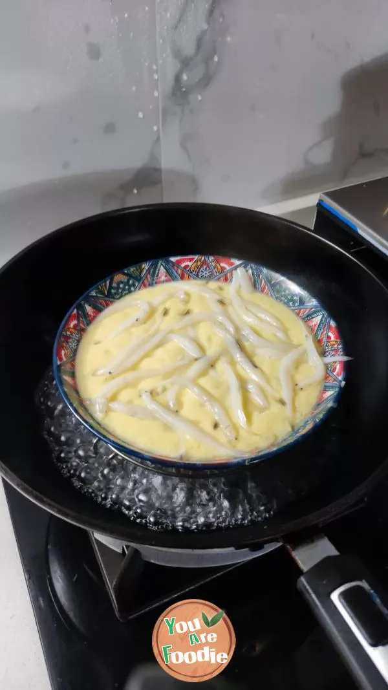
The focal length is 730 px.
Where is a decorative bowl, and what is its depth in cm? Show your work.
Location: (194, 273)
Endpoints: (55, 341), (341, 343)
Apparent span = √((341 − 55)² + (343 − 341)²) = 286 px
True span ≈ 20.5 cm
Distance = focal length × true span ÷ apparent span = 730 × 20.5 ÷ 286 = 52.3 cm
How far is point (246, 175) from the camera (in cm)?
66.1
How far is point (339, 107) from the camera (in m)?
0.656
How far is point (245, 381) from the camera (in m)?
0.493
